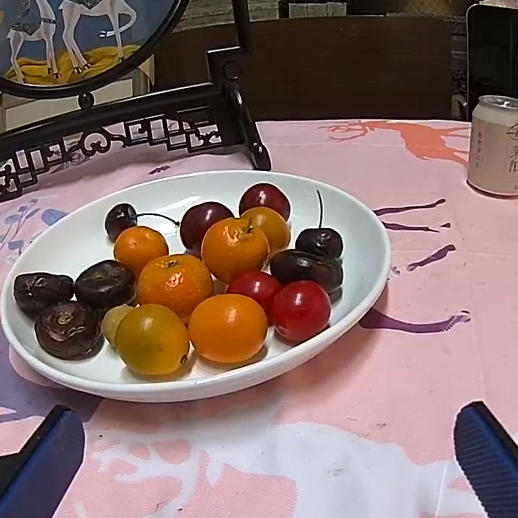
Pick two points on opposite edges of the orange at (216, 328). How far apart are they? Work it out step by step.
Actual size ≈ 3.9 cm
Edges: (189, 328), (267, 328)
Size in the image = 267 - 189 = 78 px
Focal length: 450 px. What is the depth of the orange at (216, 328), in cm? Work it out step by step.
Distance = focal length · actual size / size in the image = 450 · 3.9 / 78 = 22.5 cm
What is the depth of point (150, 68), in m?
1.133
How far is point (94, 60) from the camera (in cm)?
43.9
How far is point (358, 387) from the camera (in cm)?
22.0
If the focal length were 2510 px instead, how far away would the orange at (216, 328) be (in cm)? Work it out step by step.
Distance = focal length · actual size / size in the image = 2510 · 3.9 / 78 = 125.5 cm
